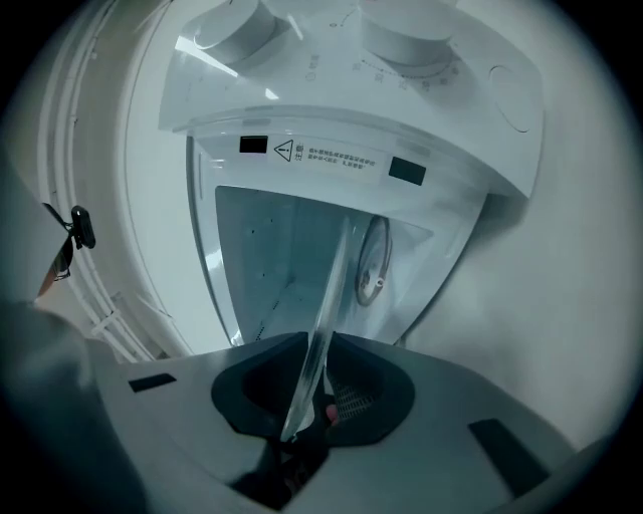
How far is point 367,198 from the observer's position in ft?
0.29

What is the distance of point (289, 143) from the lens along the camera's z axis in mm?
79

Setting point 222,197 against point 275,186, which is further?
point 222,197

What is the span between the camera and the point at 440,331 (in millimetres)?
111

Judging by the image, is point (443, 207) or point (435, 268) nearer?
point (443, 207)

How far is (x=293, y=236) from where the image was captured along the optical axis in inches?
14.73

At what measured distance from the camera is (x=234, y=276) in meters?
0.17

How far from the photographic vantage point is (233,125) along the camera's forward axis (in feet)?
0.24

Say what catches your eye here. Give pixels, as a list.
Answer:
- control knobs [402, 35]

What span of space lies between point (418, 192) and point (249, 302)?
0.25m

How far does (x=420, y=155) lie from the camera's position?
0.216 ft

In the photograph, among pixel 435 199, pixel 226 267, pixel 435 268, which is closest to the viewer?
pixel 435 199

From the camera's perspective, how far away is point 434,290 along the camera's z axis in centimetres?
11.2

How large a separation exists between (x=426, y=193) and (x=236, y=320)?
255mm

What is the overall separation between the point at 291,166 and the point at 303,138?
19 mm

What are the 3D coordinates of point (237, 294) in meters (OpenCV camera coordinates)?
(-0.109, 0.051, 0.186)

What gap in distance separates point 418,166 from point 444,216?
0.127 ft

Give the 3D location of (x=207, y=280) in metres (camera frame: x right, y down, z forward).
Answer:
(-0.137, 0.030, 0.161)
